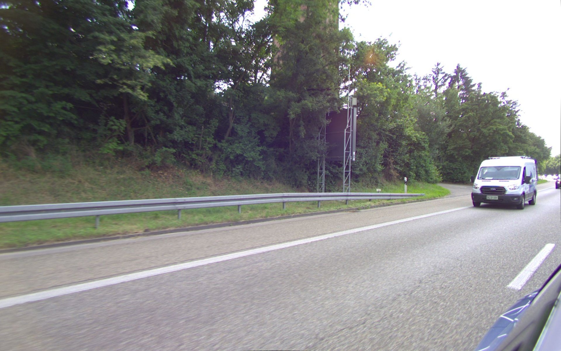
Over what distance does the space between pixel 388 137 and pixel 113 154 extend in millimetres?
19318

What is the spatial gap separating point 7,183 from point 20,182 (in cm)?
29

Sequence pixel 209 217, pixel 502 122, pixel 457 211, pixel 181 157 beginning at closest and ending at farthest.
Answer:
pixel 209 217 < pixel 457 211 < pixel 181 157 < pixel 502 122

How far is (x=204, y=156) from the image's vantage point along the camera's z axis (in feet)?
44.7

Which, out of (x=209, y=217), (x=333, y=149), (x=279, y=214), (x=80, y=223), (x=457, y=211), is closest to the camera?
(x=80, y=223)

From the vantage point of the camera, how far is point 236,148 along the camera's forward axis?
14.0 m

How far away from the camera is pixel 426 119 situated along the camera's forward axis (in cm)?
2727

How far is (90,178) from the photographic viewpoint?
394 inches

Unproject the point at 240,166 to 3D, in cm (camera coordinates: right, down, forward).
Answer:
(-179, -26, 1450)

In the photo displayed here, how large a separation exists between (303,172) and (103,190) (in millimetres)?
9579

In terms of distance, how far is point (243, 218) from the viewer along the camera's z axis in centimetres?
921

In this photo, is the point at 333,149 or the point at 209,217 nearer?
the point at 209,217

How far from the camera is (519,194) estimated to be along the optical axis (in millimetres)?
13052

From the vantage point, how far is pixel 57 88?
10.3 metres

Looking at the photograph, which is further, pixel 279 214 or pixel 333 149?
pixel 333 149

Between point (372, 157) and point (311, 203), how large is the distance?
8.88 m

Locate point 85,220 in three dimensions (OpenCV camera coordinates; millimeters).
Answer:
(-4870, 1194, 7401)

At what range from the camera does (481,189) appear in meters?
14.1

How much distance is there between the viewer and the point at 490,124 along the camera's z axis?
1447 inches

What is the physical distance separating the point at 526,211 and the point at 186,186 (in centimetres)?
1415

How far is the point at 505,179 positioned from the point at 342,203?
26.0 ft

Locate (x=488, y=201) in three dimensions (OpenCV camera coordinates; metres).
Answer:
(10.25, 1.34, 14.01)
